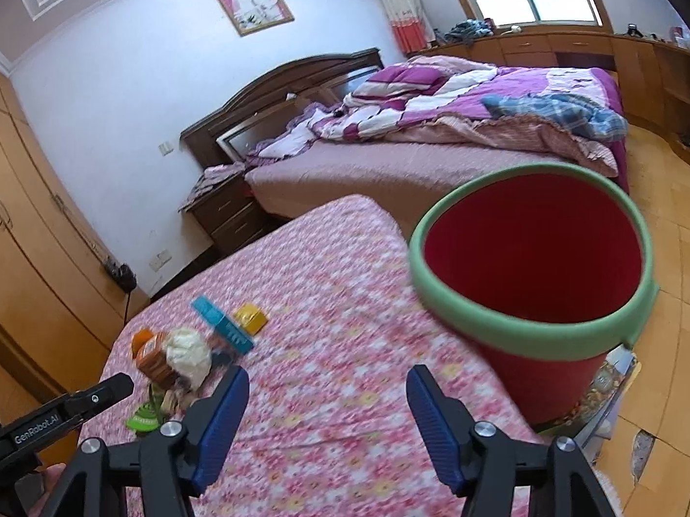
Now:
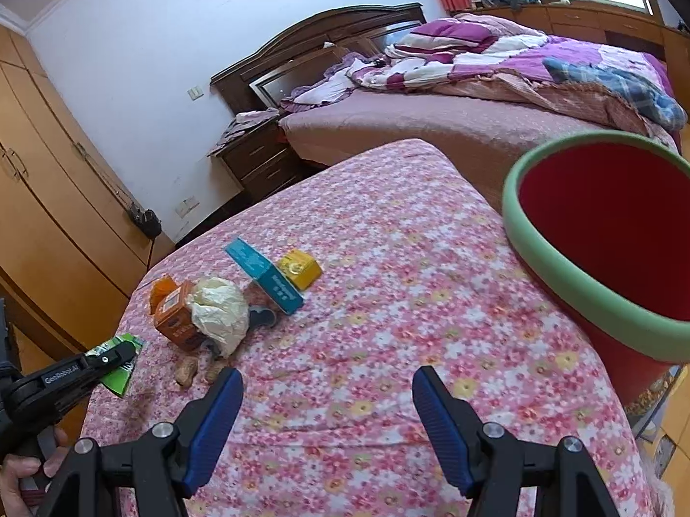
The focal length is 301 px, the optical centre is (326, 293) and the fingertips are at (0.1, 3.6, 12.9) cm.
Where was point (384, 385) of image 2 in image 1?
[309, 401]
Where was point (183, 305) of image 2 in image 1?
[159, 350]
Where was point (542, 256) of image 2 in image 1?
[430, 292]
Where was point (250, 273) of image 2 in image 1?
[212, 324]
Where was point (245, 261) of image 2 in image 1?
[206, 314]
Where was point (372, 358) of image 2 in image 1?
[301, 382]
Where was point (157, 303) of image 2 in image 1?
[138, 349]
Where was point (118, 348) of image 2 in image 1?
[111, 383]
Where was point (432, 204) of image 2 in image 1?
[357, 257]
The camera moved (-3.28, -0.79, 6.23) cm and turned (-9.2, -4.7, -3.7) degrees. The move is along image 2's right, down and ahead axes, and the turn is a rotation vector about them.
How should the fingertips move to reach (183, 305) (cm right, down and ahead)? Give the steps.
Match in image 1: (159, 350)
Lens distortion: too large to triangulate
Estimated depth ~ 25.0 cm
Right of the camera ~ -13.0 cm
Down from the camera ~ 1.1 cm
From the fingertips = (right, down, depth) - fingertips = (-13.0, 1.1, 25.0) - (0.1, 3.6, 12.9) = (-13.1, -2.5, 12.1) cm
Would closing now pinch that exact spot? no
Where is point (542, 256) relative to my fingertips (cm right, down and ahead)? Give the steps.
Match in image 1: (430, 292)
Lens distortion: too large to triangulate
Estimated depth ~ 14.4 cm
Right of the camera ~ 12.9 cm
Down from the camera ~ -2.2 cm
From the fingertips = (right, down, depth) - fingertips = (12.9, -2.2, 14.4) - (0.1, 3.6, 12.9) = (12.8, -5.8, 1.5) cm
Would closing now pinch that exact spot? no
